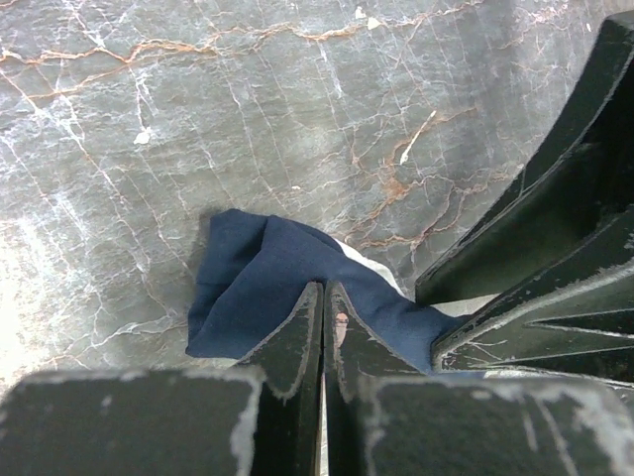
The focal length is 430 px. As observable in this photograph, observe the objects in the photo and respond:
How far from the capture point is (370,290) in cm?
15.4

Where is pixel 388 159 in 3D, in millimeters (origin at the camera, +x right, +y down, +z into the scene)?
(32, -35, 192)

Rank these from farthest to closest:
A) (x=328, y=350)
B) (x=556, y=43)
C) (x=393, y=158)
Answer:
1. (x=556, y=43)
2. (x=393, y=158)
3. (x=328, y=350)

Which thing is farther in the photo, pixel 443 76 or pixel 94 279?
pixel 443 76

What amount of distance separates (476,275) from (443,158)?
64 mm

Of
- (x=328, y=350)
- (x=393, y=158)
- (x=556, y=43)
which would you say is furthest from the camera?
(x=556, y=43)

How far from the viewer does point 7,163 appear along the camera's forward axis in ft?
0.429

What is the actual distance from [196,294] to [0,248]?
0.196 feet

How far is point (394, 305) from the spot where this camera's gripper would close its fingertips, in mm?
27

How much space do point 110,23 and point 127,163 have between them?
0.151 feet

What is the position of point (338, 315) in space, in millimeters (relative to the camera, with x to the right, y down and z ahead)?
(6, 20, 112)

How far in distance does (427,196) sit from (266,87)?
0.089m

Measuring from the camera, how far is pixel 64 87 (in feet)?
0.449

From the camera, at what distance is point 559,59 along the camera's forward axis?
0.244 metres

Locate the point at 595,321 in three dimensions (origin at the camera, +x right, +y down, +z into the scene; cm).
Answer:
(9.0, 2.7, 13.5)

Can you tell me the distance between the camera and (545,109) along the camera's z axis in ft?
0.786

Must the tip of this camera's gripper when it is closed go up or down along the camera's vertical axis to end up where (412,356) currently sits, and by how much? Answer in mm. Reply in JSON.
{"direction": "down", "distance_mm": 24}

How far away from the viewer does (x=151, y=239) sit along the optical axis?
0.489 feet

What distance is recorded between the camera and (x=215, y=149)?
0.158 m

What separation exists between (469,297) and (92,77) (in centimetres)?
16.3

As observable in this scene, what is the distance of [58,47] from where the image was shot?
0.136 m

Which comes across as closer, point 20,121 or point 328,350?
point 328,350

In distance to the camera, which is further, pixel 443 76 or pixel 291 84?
pixel 443 76

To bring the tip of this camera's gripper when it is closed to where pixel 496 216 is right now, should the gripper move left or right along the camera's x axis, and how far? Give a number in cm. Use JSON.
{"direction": "right", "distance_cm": 6.5}

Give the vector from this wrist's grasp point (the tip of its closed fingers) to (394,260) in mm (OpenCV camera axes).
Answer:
(33, -9, 45)

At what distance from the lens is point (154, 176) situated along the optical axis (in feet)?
0.490
